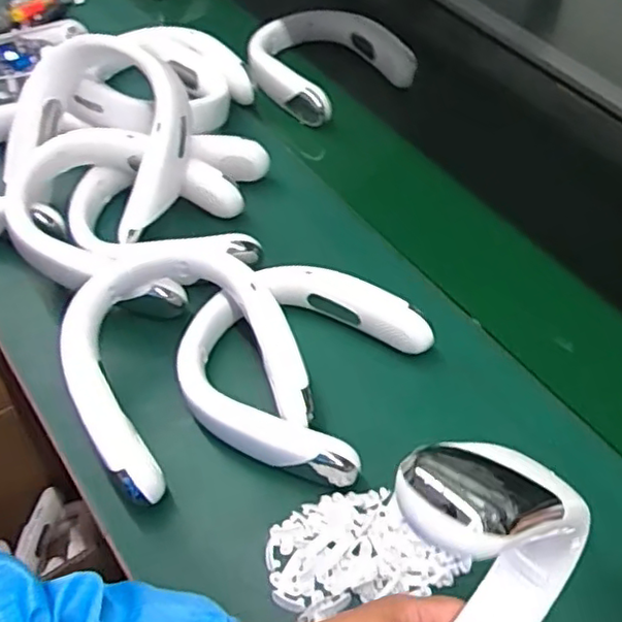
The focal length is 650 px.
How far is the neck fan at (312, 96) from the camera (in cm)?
92.7
